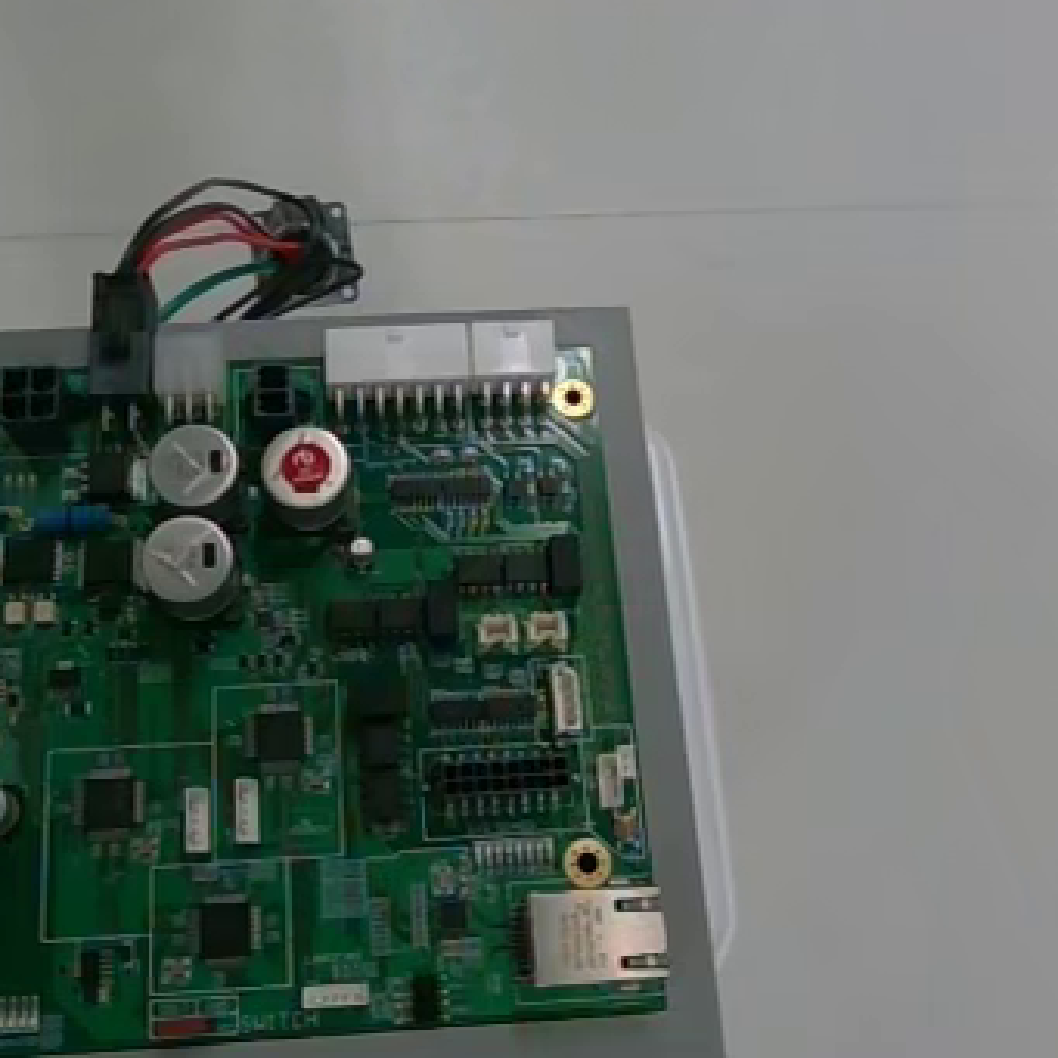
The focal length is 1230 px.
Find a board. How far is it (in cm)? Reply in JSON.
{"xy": [426, 749], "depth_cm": 24.7}
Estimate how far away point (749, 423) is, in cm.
42.6
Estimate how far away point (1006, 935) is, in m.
0.367
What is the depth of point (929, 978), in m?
0.362
